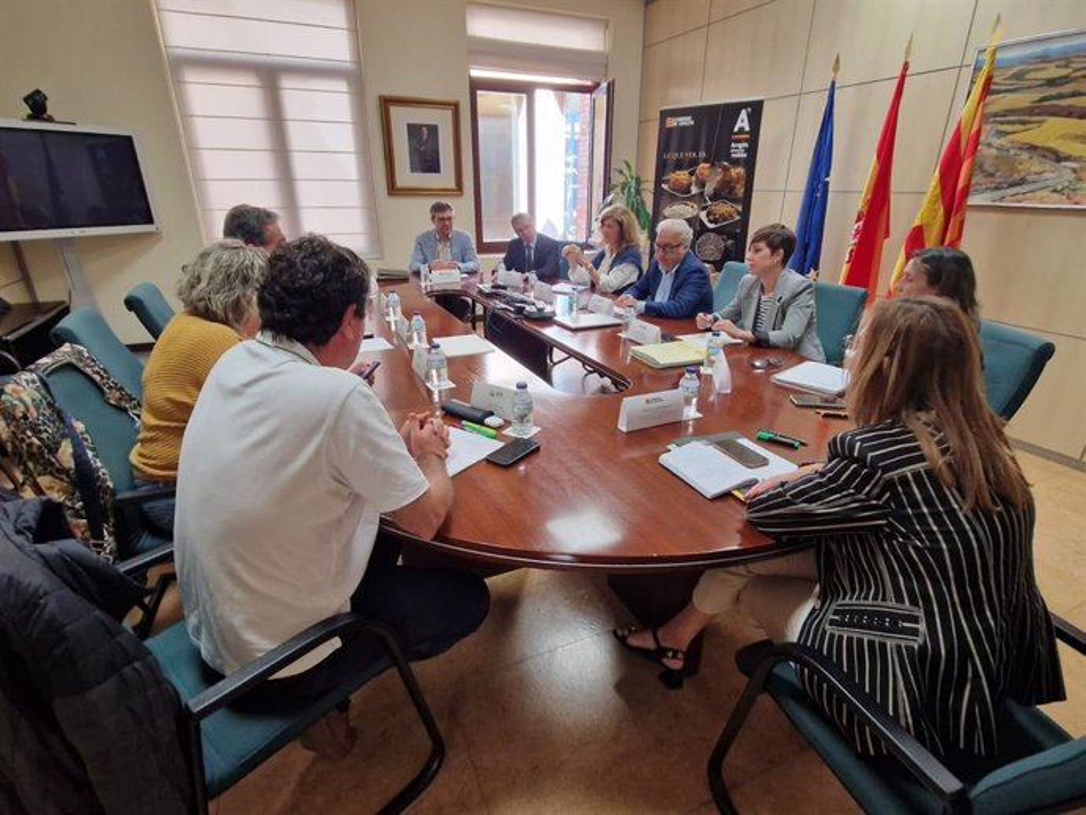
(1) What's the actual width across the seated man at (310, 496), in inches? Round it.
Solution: 20 inches
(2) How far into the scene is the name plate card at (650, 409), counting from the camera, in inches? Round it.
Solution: 70 inches
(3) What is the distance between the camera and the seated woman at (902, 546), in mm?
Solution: 1188 millimeters
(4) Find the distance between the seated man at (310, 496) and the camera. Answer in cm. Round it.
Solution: 116 centimeters
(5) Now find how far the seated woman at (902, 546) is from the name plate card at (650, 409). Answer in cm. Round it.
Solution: 73 centimeters
